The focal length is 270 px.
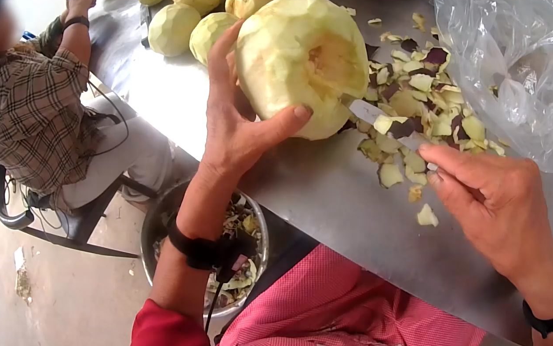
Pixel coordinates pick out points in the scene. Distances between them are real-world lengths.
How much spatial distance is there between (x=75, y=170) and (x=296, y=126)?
80.5cm

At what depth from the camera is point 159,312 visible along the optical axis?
0.258 m

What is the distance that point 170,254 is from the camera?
0.277m

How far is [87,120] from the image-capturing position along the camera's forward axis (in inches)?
28.58

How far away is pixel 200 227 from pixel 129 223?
126.0 centimetres

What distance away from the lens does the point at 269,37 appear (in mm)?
198

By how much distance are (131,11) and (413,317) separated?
0.925m

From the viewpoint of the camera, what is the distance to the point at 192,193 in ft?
0.871

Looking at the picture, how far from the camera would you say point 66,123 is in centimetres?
58.0

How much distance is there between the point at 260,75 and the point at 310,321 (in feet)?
1.138

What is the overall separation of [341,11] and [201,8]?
329mm

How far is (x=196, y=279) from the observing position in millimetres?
283

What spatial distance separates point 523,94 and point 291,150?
292mm

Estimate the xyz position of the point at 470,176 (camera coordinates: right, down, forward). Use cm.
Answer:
(12.8, 0.3, 14.7)

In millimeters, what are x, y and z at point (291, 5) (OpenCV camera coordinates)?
(8, -140, 196)

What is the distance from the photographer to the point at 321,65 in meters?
0.239

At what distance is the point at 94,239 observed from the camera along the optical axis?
129.1 cm

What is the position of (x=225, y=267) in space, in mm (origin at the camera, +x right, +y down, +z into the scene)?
(-65, 116, 317)
